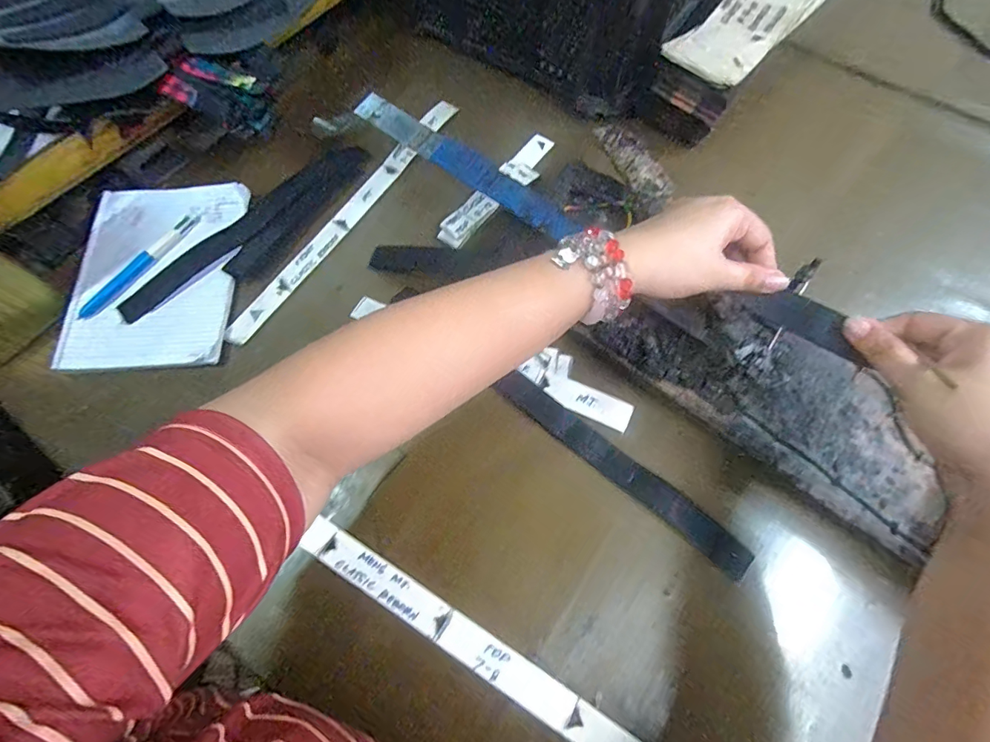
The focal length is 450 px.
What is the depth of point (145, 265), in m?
0.441
